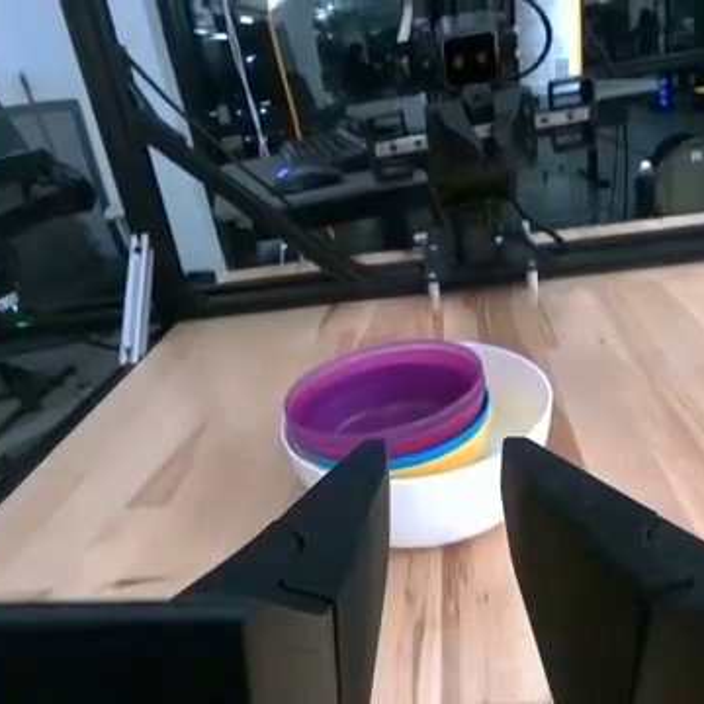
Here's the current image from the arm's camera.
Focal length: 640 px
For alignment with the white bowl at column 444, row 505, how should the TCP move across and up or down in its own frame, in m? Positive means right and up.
(0.017, -0.123)
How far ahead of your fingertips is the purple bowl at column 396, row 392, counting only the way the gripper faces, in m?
0.290
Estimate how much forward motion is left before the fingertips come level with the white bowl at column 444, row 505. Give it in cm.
16.9
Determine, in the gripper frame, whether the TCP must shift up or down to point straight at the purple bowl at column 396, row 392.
down
